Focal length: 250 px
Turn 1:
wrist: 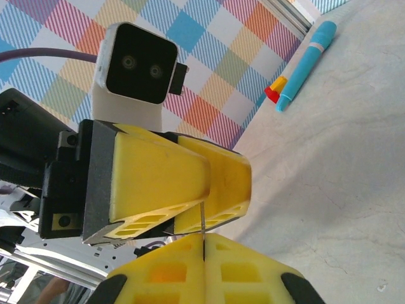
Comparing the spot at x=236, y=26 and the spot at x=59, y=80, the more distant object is the spot at x=236, y=26.
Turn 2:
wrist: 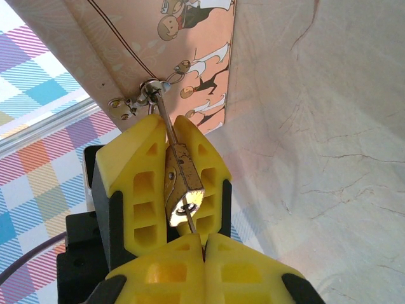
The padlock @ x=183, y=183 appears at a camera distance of 10 cm.
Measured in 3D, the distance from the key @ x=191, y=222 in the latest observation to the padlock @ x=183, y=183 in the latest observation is 2 cm.
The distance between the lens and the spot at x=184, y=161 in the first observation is 9 cm.
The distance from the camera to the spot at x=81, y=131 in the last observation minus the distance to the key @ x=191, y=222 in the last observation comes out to 73 cm.
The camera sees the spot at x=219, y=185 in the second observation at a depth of 12 cm.
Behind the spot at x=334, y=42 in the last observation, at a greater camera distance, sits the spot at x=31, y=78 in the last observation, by 57 cm.
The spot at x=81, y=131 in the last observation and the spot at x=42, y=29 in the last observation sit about 83 cm from each other.
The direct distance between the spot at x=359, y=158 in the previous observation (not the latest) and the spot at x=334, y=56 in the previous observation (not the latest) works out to 30 cm.
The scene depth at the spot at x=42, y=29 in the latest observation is 9 cm.
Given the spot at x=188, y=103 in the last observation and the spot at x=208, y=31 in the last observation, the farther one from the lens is the spot at x=188, y=103 in the last observation.
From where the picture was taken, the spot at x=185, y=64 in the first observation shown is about 74 cm away.
